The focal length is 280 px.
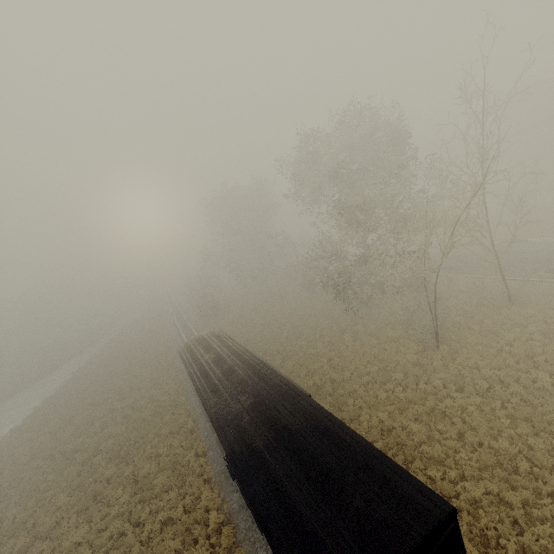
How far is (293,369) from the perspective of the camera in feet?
73.5

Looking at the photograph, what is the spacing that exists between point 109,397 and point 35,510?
507 inches

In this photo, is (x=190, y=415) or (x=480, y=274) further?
(x=480, y=274)

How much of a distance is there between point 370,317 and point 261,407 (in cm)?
1820

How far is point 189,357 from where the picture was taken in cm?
1792

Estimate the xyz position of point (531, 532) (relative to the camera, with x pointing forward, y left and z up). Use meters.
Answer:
(8.85, -8.12, -8.17)

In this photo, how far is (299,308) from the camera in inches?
1366

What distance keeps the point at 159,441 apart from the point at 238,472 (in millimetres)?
14329

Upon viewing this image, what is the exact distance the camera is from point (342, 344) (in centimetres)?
2344

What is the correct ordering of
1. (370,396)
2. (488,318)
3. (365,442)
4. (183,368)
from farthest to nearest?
(183,368) → (488,318) → (370,396) → (365,442)

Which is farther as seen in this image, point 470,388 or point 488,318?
point 488,318

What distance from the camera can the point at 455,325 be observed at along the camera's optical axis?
20.4m

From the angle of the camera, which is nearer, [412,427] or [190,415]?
[412,427]

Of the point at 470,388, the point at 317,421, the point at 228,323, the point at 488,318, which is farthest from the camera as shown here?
the point at 228,323

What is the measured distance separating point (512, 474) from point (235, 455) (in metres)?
10.3

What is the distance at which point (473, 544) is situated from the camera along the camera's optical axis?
30.1 ft

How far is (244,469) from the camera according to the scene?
27.3 feet

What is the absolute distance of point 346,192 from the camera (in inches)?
898

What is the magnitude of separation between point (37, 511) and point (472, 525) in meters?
23.5

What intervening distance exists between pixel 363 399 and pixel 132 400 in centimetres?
2260
